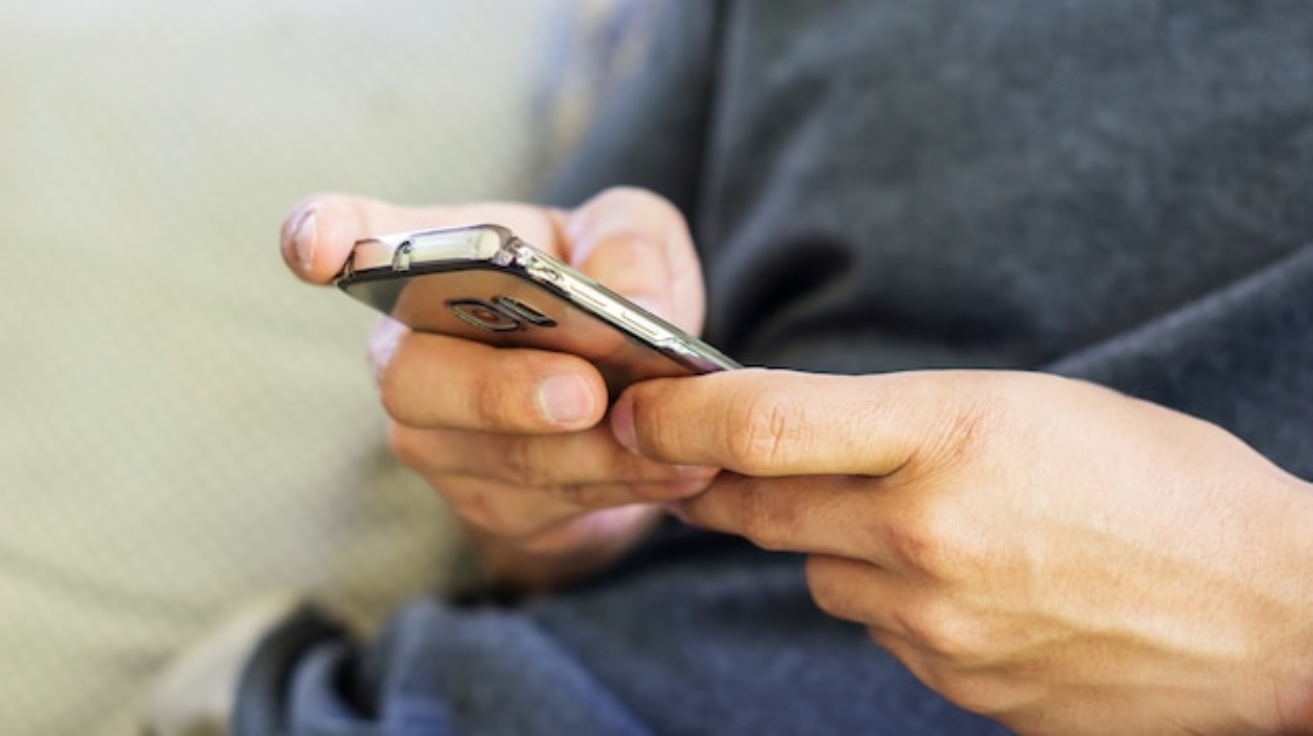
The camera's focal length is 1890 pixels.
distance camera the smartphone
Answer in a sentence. The smartphone sits 443 millimetres from the camera.
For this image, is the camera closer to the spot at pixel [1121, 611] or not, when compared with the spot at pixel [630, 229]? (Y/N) Y
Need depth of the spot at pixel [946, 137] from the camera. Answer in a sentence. The spot at pixel [946, 137] appears at a camera distance of 645 millimetres.
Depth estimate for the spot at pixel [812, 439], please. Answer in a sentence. The camera sees the spot at pixel [812, 439] at a depth of 468 millimetres.
